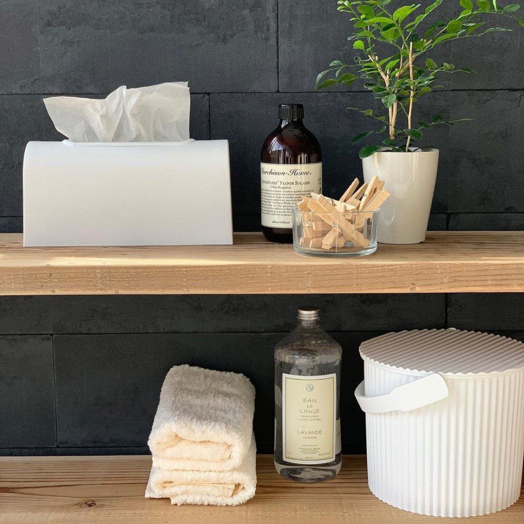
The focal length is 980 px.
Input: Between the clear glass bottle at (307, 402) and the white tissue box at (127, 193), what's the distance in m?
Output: 0.37 m
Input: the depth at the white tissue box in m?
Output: 1.24 m
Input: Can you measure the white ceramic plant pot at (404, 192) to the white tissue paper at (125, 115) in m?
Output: 0.38 m
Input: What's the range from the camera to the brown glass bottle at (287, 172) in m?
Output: 1.26 m
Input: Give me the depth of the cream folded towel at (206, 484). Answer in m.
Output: 1.30 m
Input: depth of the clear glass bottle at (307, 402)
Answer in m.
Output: 1.33 m
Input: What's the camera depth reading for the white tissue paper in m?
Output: 1.30 m
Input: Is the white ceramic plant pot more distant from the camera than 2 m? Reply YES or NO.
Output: NO
